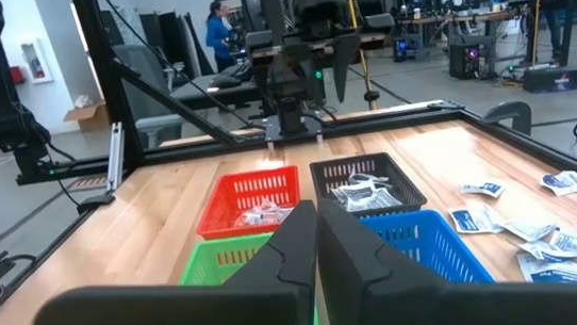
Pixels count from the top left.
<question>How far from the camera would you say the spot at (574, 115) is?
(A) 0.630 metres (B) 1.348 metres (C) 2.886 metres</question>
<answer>C</answer>
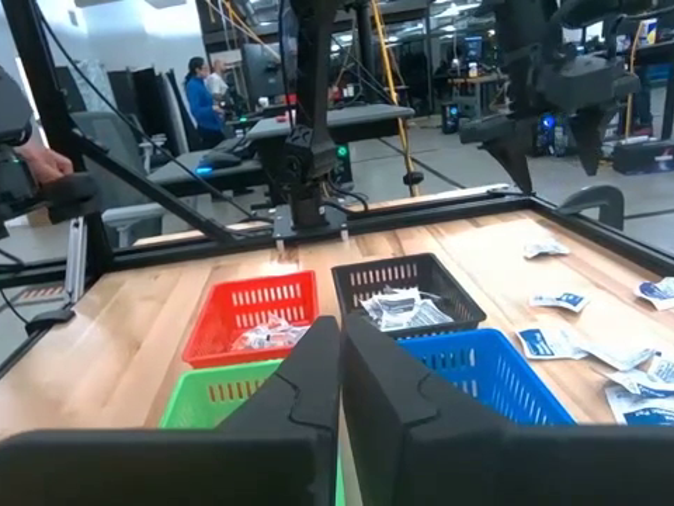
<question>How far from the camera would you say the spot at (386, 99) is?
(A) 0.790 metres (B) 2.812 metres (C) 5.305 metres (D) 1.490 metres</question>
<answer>D</answer>
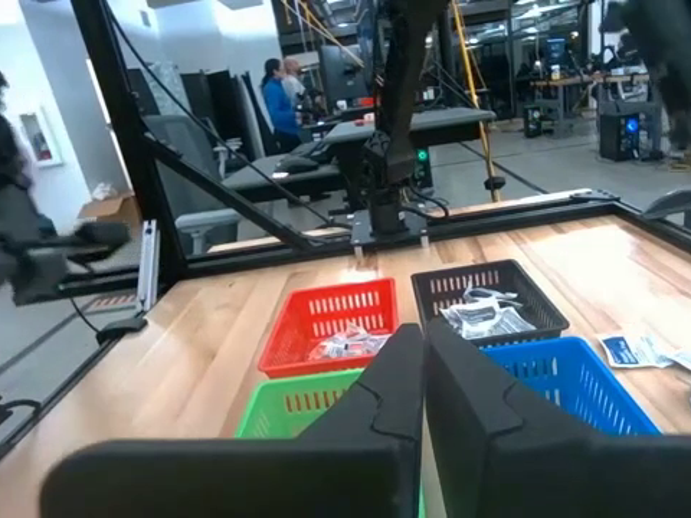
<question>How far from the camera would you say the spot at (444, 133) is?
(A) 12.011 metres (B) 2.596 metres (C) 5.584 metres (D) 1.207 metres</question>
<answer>D</answer>
